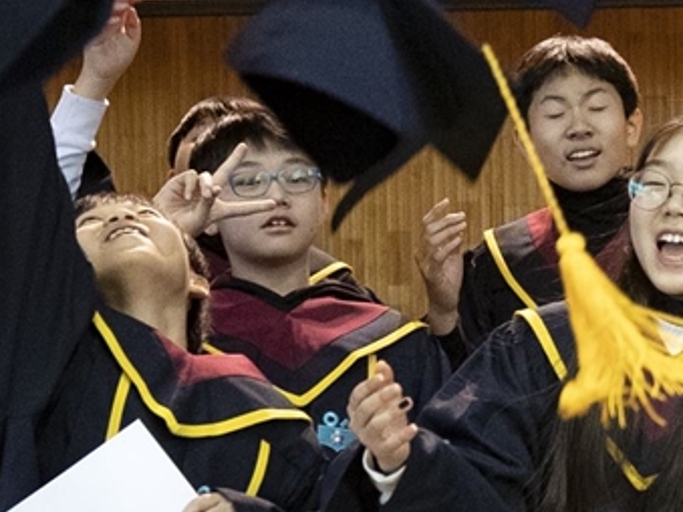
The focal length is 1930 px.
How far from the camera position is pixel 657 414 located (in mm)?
2828

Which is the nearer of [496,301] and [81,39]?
[81,39]

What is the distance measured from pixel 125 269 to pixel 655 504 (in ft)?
2.86

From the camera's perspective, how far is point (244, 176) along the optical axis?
3.57 meters

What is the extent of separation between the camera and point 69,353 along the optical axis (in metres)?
2.74

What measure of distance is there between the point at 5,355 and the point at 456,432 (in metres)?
0.67

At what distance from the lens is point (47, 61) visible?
2344 mm

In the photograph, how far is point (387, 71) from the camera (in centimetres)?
244

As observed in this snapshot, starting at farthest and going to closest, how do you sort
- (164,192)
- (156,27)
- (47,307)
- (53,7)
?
(156,27) > (164,192) > (47,307) > (53,7)

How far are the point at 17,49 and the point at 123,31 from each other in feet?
2.87

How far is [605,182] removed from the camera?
149 inches

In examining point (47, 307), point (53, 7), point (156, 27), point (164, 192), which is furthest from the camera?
point (156, 27)

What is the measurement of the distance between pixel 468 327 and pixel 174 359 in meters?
1.07

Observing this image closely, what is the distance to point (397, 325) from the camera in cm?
361

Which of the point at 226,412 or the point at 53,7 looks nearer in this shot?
the point at 53,7

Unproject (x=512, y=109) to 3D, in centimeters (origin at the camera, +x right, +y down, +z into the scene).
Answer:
(20, -17, 231)

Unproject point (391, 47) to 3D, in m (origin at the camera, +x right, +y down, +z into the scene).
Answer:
(0.06, -0.26, 2.46)

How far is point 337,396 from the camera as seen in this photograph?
137 inches

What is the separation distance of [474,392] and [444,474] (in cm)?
20

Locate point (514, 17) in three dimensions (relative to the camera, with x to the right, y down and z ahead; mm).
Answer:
(481, -665, 5424)

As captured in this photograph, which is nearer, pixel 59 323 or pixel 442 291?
pixel 59 323

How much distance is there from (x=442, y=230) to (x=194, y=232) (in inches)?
19.0

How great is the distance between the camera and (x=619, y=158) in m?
3.82
